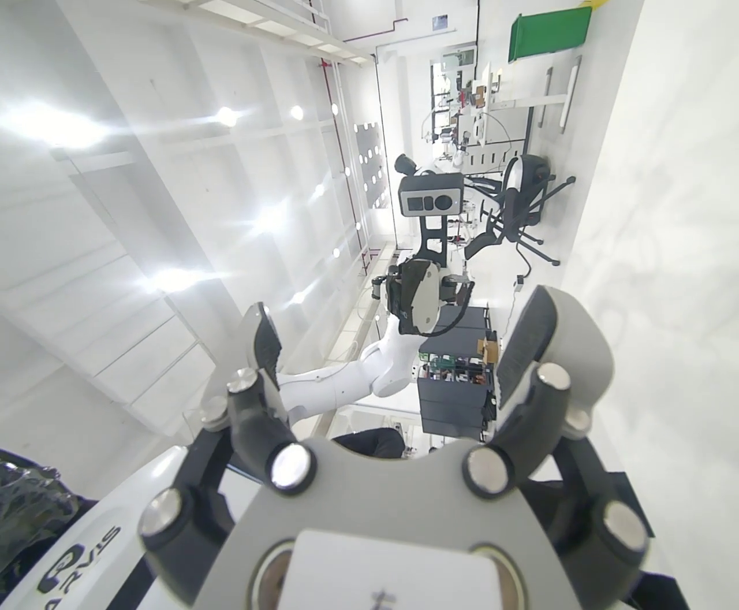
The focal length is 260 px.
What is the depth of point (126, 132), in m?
2.87
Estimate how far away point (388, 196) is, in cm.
653.1
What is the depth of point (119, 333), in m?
2.88
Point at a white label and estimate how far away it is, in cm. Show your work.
Pixel: (335, 571)
Endpoints: (288, 569), (496, 569)
Span in pixels = 496 − 288 = 208 px
Real span ≈ 3.7 cm
Depth = focal length × real span / span in pixels = 260 × 3.7 / 208 = 4.6 cm
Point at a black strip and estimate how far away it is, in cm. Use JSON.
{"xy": [137, 585], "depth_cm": 25.3}
